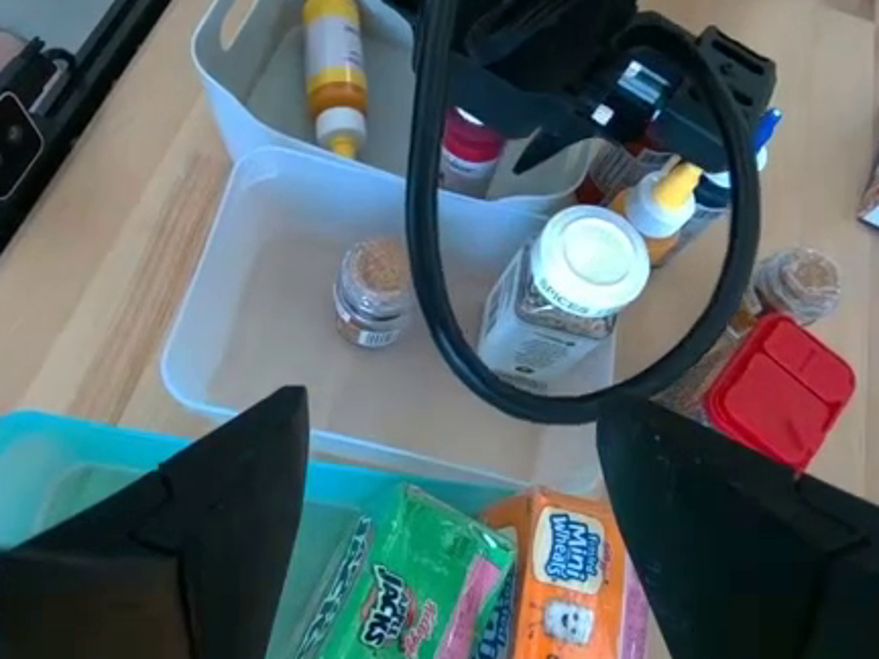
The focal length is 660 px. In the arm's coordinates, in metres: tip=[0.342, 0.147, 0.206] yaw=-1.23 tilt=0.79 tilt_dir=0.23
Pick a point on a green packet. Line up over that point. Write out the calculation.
Green packet: pixel (401, 574)
Going straight down, the gripper lands at: (395, 500)
Gap right in the image ≈ 0.002 m
Gap up in the image ≈ -0.021 m
Image right, in the arm's axes = (cos(yaw), sin(yaw)) = (cos(-1.23), sin(-1.23)) = (0.334, -0.942)
Image up, in the arm's axes = (-sin(yaw), cos(yaw)) = (0.942, 0.334)
Move = gap right × image right + gap up × image up = 0.002 × (0.334, -0.942) + (-0.021) × (0.942, 0.334) = (-0.019, -0.009) m
New position = tip + move = (0.342, 0.147) + (-0.019, -0.009) = (0.323, 0.138) m
Length of the move = √((-0.019)² + (-0.009)²) = 0.021 m
Lined up before moving (within 0.02 m)? 0.021 ≥ 0.02, so no
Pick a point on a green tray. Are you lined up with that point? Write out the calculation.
Green tray: pixel (37, 493)
Going straight down, the gripper lands at: (395, 500)
Gap right in the image ≈ -0.146 m
Gap up in the image ≈ 0.015 m
Image right, in the arm's axes = (cos(yaw), sin(yaw)) = (cos(-1.23), sin(-1.23)) = (0.334, -0.942)
Image up, in the arm's axes = (-sin(yaw), cos(yaw)) = (0.942, 0.334)
Move = gap right × image right + gap up × image up = -0.146 × (0.334, -0.942) + 0.015 × (0.942, 0.334) = (-0.035, 0.143) m
New position = tip + move = (0.342, 0.147) + (-0.035, 0.143) = (0.307, 0.290) m
Length of the move = √((-0.035)² + 0.143²) = 0.147 m
Lined up (within 0.02 m)? 0.147 ≥ 0.02, so no
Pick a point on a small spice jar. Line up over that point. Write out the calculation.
Small spice jar: pixel (371, 289)
Going straight down, the gripper lands at: (395, 500)
Gap right in the image ≈ -0.004 m
Gap up in the image ≈ 0.098 m
Image right, in the arm's axes = (cos(yaw), sin(yaw)) = (cos(-1.23), sin(-1.23)) = (0.334, -0.942)
Image up, in the arm's axes = (-sin(yaw), cos(yaw)) = (0.942, 0.334)
Move = gap right × image right + gap up × image up = -0.004 × (0.334, -0.942) + 0.098 × (0.942, 0.334) = (0.091, 0.037) m
New position = tip + move = (0.342, 0.147) + (0.091, 0.037) = (0.433, 0.184) m
Length of the move = √(0.091² + 0.037²) = 0.098 m
Lined up before moving (within 0.02 m)? 0.098 ≥ 0.02, so no
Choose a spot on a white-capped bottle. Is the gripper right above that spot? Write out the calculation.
White-capped bottle: pixel (564, 297)
Going straight down, the gripper lands at: (395, 500)
Gap right in the image ≈ 0.067 m
Gap up in the image ≈ 0.078 m
Image right, in the arm's axes = (cos(yaw), sin(yaw)) = (cos(-1.23), sin(-1.23)) = (0.334, -0.942)
Image up, in the arm's axes = (-sin(yaw), cos(yaw)) = (0.942, 0.334)
Move = gap right × image right + gap up × image up = 0.067 × (0.334, -0.942) + 0.078 × (0.942, 0.334) = (0.096, -0.037) m
New position = tip + move = (0.342, 0.147) + (0.096, -0.037) = (0.438, 0.110) m
Length of the move = √(0.096² + (-0.037)²) = 0.103 m
Lined up (within 0.02 m)? 0.103 ≥ 0.02, so no
